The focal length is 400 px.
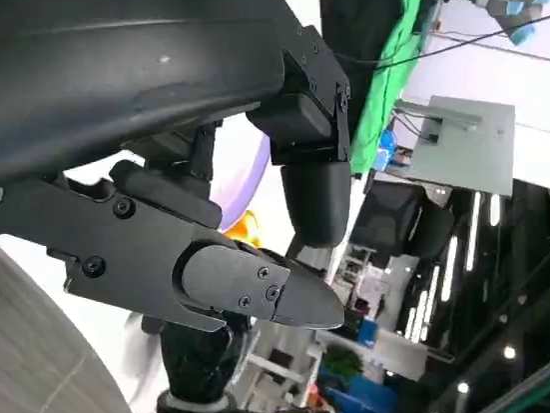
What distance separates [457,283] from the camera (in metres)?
5.749

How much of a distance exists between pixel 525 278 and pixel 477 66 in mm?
3257

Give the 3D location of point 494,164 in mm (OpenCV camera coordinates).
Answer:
(800, -153, 1391)

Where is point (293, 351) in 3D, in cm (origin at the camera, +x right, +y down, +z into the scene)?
(25.1, 189.7, 517.6)

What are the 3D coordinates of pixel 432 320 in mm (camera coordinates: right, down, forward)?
(2341, 1697, 5774)

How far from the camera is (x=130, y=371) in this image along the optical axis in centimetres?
39.3

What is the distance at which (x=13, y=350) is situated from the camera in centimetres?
129.0

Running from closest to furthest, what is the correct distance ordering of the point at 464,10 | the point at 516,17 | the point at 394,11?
1. the point at 394,11
2. the point at 516,17
3. the point at 464,10

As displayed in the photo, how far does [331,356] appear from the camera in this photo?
5.857 m

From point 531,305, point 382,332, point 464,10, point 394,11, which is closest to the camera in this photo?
point 394,11

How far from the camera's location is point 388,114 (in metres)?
1.174

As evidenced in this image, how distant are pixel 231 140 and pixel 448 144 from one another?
4.207 feet

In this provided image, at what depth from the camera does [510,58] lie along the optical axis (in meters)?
1.945

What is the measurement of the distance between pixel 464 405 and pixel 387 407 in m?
1.304

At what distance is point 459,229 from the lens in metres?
5.857

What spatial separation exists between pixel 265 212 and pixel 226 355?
0.324 metres

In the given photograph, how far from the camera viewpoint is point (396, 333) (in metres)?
5.887

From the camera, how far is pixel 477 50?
1991mm

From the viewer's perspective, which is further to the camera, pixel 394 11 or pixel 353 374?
pixel 353 374

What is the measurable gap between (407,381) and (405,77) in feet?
17.979

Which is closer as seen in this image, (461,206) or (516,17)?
(516,17)

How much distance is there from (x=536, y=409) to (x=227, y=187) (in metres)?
4.248

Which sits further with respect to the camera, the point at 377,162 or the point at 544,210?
the point at 544,210
